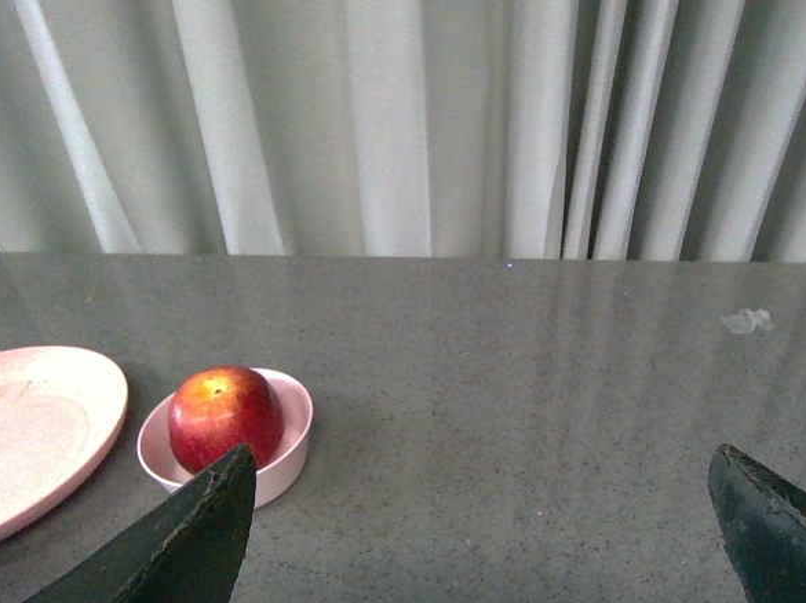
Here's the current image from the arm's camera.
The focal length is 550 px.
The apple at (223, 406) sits 29.3 cm from the gripper's fingertips.
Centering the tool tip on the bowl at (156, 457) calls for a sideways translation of 19.6 cm to the left.
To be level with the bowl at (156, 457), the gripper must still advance 19.8 cm.
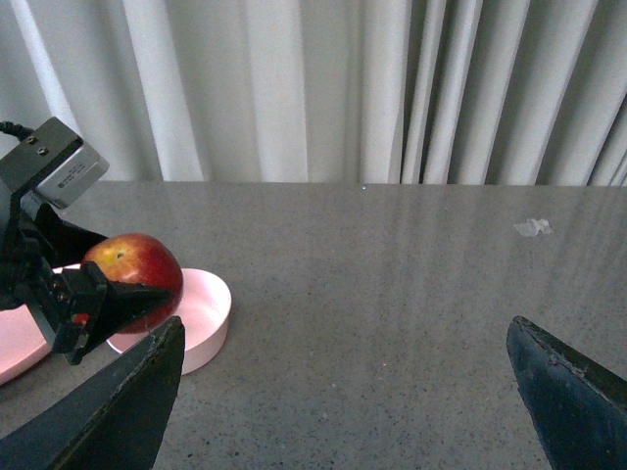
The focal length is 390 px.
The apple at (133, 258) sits 23.4 cm from the gripper's fingertips.
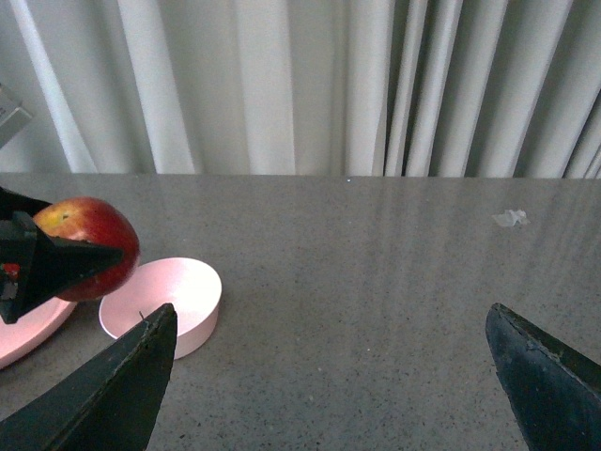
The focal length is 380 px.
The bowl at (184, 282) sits 35.1 cm from the gripper's fingertips.
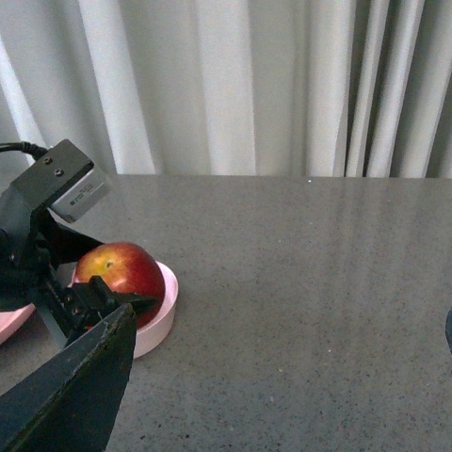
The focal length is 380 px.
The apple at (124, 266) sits 23.9 cm from the gripper's fingertips.
